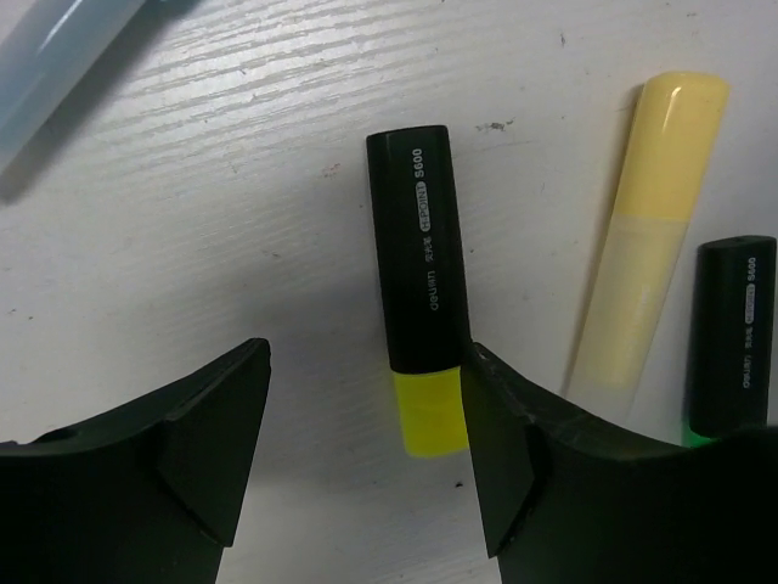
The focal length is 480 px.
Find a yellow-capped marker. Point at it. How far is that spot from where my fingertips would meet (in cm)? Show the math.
Where the fingertips would meet: pixel (362, 350), depth ≈ 14.9 cm
Yellow-capped marker: pixel (418, 304), depth ≈ 14.4 cm
Forward = object depth - fingertip depth = 14.4 - 14.9 = -0.5 cm
Right of the fingertips ≈ 1.7 cm
Down from the fingertips ≈ -1.4 cm
Distance = √(forward² + right² + down²) = √((-0.5)² + 1.7² + (-1.4)²) = 2.3 cm
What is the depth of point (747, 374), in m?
0.168
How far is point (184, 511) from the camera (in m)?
0.088
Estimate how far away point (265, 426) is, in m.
0.167
